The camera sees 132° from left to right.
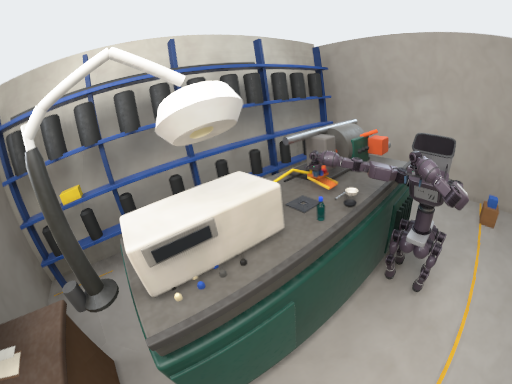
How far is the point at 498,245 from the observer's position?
62.73 inches

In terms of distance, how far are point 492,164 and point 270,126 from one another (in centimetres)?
396.8

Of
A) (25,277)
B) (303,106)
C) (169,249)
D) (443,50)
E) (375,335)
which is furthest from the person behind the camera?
(303,106)

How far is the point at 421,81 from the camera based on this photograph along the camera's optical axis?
9.074 ft

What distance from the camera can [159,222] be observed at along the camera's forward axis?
1.013 meters

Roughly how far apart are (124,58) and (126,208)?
2.063m

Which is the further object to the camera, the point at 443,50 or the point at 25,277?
the point at 443,50

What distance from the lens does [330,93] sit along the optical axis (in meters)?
4.455

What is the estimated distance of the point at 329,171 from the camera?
208.9 centimetres

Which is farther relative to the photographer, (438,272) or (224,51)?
(224,51)

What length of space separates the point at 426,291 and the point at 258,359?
1.711 meters

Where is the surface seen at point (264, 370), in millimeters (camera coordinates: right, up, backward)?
(59, -1232, -1181)

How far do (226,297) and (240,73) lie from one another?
11.762 ft

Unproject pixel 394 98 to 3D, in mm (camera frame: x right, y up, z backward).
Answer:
(2599, 1755, -3335)

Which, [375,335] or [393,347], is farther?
[375,335]

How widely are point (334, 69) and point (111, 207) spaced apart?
195.66 inches

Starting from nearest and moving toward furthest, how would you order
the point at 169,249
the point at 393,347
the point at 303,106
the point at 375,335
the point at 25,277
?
the point at 169,249 → the point at 393,347 → the point at 375,335 → the point at 25,277 → the point at 303,106

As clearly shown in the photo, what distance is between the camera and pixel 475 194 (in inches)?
100.15

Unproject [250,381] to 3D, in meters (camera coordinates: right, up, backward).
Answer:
(-0.039, -1.343, -1.166)

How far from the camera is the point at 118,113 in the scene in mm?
2046

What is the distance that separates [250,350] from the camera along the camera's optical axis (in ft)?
3.271

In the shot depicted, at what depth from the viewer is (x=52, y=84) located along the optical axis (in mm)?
1774

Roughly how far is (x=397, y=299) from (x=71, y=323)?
8.917 ft
